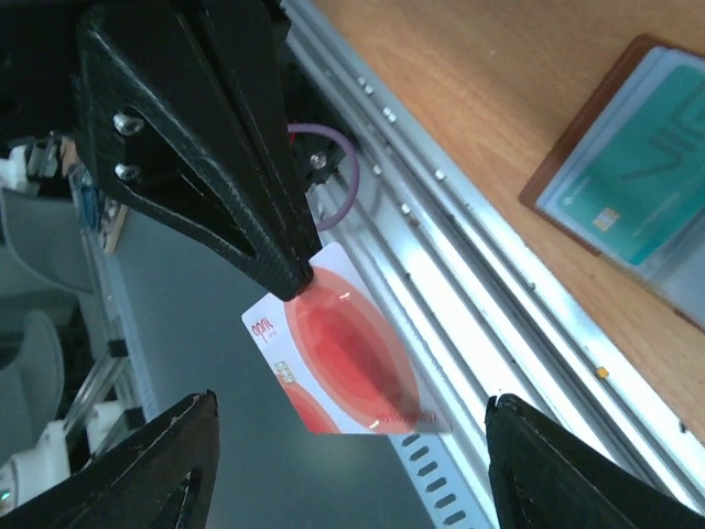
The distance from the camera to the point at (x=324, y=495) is 14.3 inches.
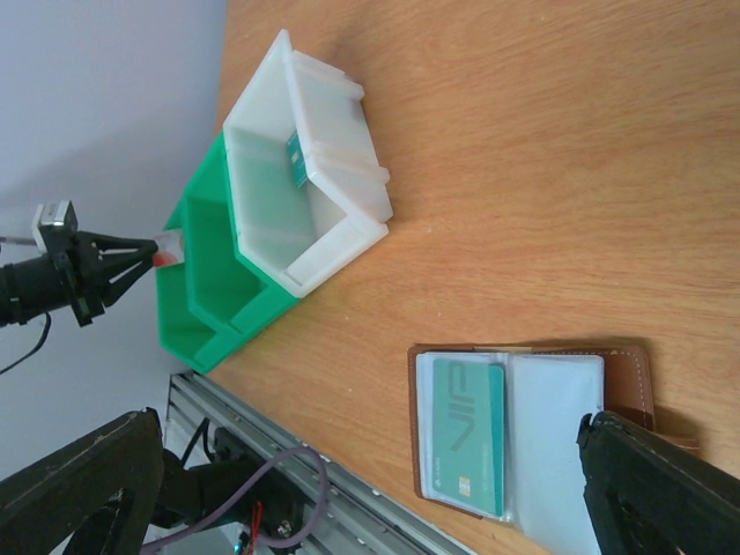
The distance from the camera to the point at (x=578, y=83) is 9.8 inches.
